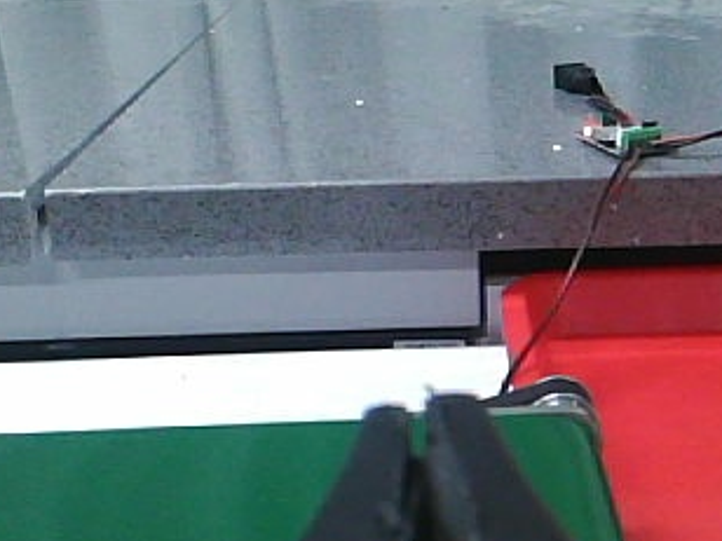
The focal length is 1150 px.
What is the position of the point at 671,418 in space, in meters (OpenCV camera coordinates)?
(0.142, 0.067, 0.531)

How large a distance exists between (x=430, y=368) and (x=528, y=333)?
0.06 metres

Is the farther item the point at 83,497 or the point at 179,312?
the point at 179,312

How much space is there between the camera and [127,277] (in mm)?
612

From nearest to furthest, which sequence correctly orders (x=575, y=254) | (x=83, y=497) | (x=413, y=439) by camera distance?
(x=413, y=439), (x=83, y=497), (x=575, y=254)

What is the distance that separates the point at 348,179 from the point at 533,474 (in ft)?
0.81

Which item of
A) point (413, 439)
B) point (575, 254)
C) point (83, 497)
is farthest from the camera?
point (575, 254)

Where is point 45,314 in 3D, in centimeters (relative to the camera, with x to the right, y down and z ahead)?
(-16.6, 2.3, 62.5)

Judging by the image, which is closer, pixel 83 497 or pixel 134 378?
pixel 83 497

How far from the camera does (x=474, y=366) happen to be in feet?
1.95

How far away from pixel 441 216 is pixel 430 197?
12mm

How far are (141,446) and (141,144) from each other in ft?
0.96

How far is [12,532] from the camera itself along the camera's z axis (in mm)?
364

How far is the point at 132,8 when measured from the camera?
1.12 metres

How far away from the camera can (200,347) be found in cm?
63.2

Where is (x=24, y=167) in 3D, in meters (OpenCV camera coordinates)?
(-0.180, -0.056, 0.628)

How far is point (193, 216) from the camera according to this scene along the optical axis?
0.58 m

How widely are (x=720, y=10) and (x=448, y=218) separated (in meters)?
0.52

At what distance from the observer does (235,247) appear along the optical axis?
23.30 inches

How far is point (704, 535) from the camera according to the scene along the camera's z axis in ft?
1.48

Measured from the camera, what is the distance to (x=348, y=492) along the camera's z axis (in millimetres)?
94

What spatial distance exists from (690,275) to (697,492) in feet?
0.48

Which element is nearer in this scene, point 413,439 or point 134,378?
point 413,439
